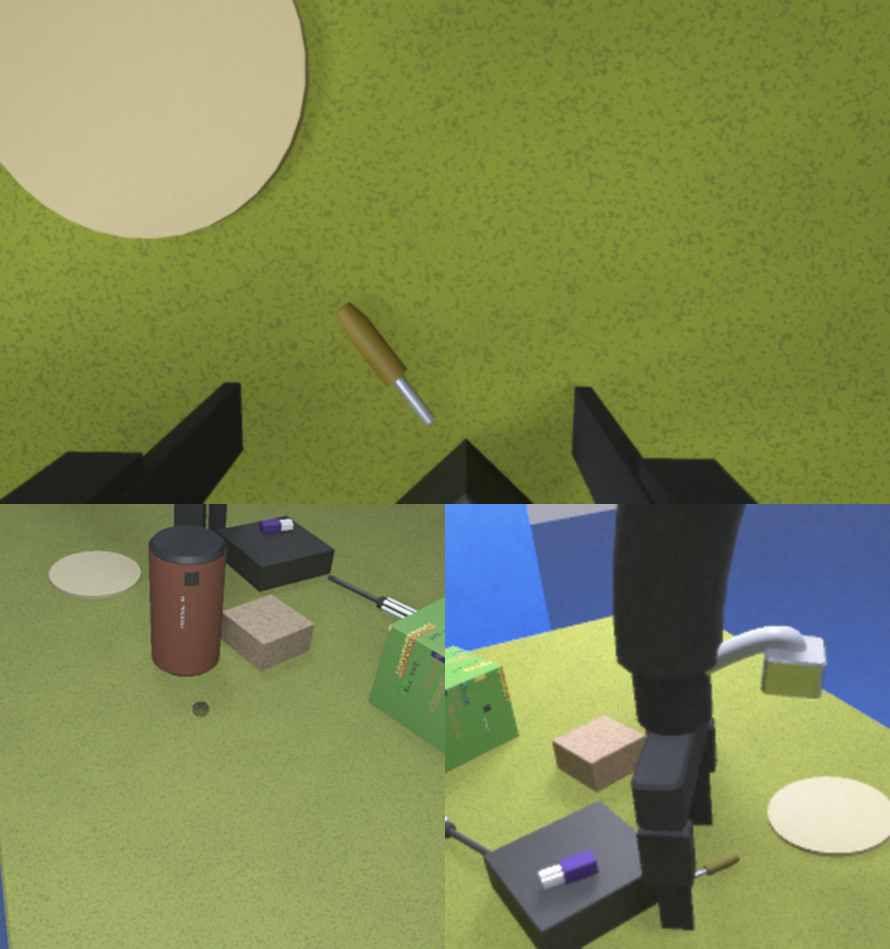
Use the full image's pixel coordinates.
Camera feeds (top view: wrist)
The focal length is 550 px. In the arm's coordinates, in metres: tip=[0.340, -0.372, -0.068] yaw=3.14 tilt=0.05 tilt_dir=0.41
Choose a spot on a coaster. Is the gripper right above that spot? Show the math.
Coaster: pixel (150, 108)
Where the gripper would land: (409, 409)
Error right in the picture ≈ -0.076 m
Error up in the picture ≈ 0.093 m
Picture right, in the arm's axes = (cos(yaw), sin(yaw)) = (cos(3.14), sin(3.14)) = (-1.000, 0.002)
Picture up, in the arm's axes = (-sin(yaw), cos(yaw)) = (-0.002, -1.000)
Move = error right × picture right + error up × picture up = -0.076 × (-1.000, 0.002) + 0.093 × (-0.002, -1.000) = (0.076, -0.093) m
Target = tip + move = (0.340, -0.372) + (0.076, -0.093) = (0.416, -0.465) m
Distance to move = √(0.076² + (-0.093)²) = 0.120 m
Lined up (within 0.02 m)? 0.120 ≥ 0.02, so no
